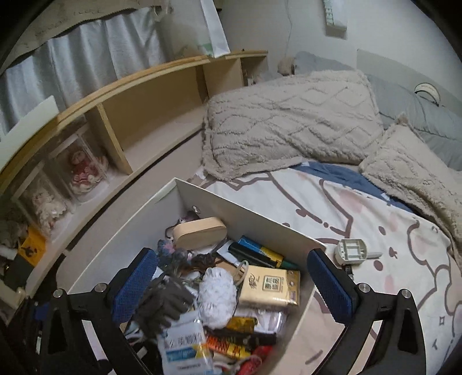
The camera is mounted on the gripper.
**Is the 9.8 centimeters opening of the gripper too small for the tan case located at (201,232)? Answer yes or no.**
No.

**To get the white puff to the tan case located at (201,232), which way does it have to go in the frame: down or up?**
Up.

